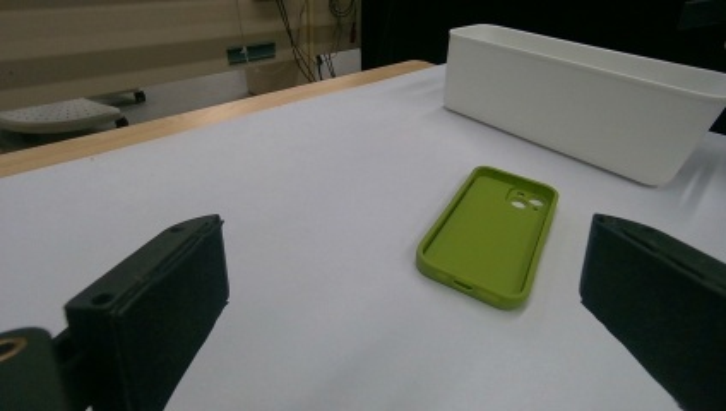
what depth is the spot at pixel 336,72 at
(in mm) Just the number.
1831

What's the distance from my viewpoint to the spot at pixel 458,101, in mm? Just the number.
466

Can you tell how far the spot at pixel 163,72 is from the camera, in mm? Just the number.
1321

